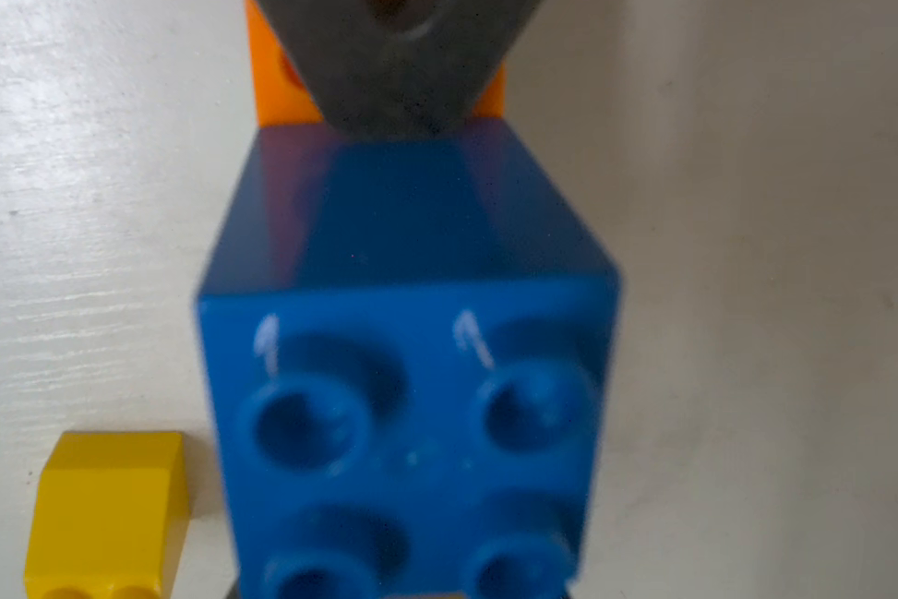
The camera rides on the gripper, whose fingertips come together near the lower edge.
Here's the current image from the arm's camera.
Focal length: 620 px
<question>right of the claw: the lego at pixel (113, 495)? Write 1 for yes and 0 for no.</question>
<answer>0</answer>
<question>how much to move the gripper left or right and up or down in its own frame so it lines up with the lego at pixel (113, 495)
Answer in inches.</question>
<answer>2.7 to the left, 1.6 down</answer>
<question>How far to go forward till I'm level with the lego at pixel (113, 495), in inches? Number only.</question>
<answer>1.9</answer>
